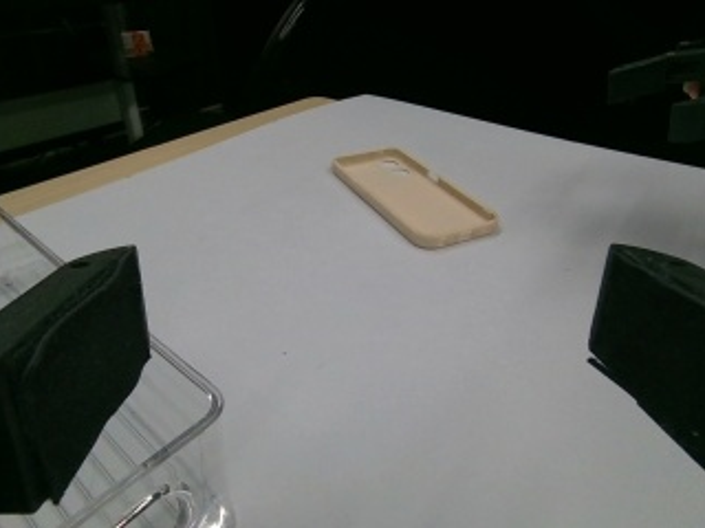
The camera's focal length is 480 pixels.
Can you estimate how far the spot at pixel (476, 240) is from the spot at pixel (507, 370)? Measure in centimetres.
The distance is about 13.8 centimetres.
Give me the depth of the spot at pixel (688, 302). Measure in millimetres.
Approximately 74 millimetres.
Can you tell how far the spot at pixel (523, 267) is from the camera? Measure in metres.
Approximately 0.357 metres.
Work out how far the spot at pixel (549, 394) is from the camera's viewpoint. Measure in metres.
Close to 0.258 metres.
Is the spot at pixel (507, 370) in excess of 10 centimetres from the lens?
Yes
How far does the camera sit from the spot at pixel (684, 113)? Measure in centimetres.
28.8 centimetres from the camera.
